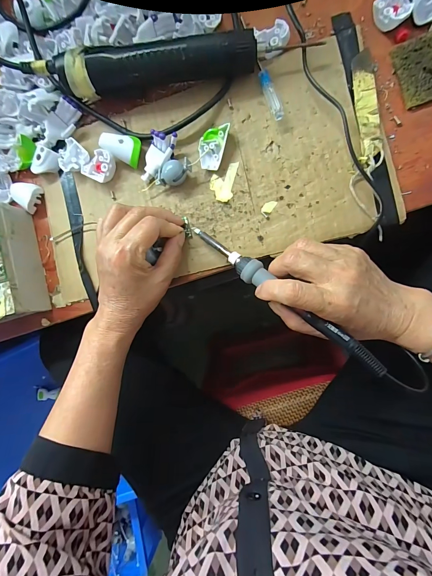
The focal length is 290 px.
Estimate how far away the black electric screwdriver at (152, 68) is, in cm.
28.2
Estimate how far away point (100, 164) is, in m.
0.306
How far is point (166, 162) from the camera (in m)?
0.284
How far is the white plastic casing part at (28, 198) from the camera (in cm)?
33.0
